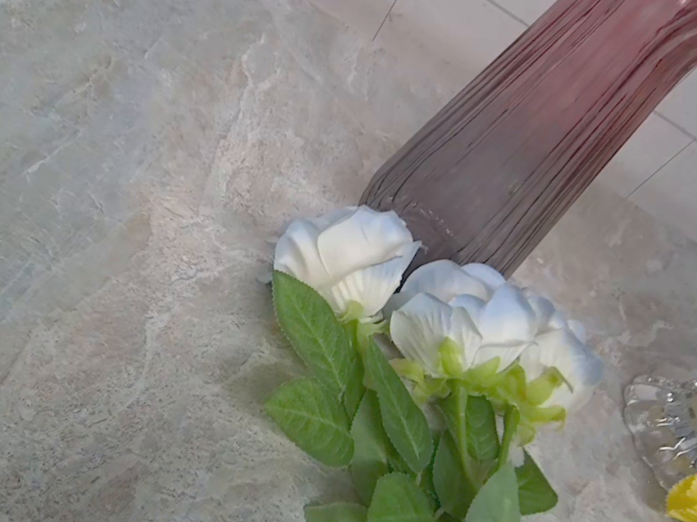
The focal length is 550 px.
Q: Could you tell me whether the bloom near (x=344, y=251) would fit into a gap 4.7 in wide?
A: Yes
